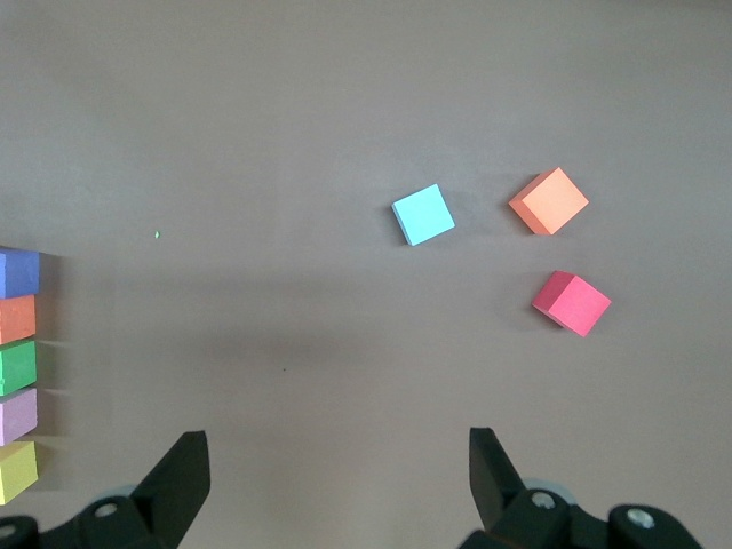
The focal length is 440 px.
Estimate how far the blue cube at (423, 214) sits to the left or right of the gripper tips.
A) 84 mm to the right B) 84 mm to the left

A) 84 mm to the right

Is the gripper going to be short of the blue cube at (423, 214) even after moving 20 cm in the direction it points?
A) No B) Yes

B) Yes

